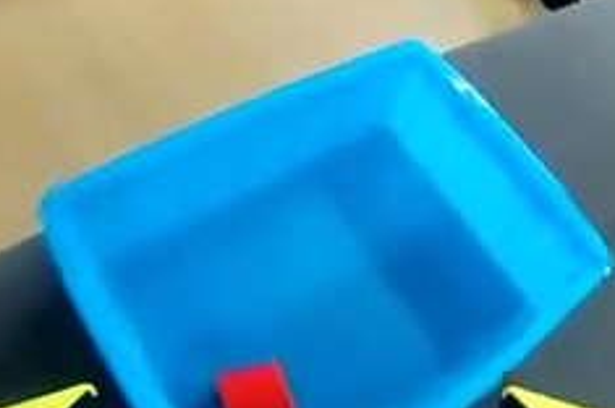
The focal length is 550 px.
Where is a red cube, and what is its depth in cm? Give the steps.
Position in the image: (257, 404)
Opposite edges: (223, 407), (290, 393)
Size in pixels = sqrt((290 - 223)**2 + (407 - 393)**2) = 68 px
Actual size ~ 2.9 cm
Depth = focal length * actual size / size in pixels = 550 * 2.9 / 68 = 23.5 cm
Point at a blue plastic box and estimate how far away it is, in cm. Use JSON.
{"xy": [357, 228], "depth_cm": 31.3}
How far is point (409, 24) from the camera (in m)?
1.543
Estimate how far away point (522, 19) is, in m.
1.664
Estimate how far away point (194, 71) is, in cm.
132.2
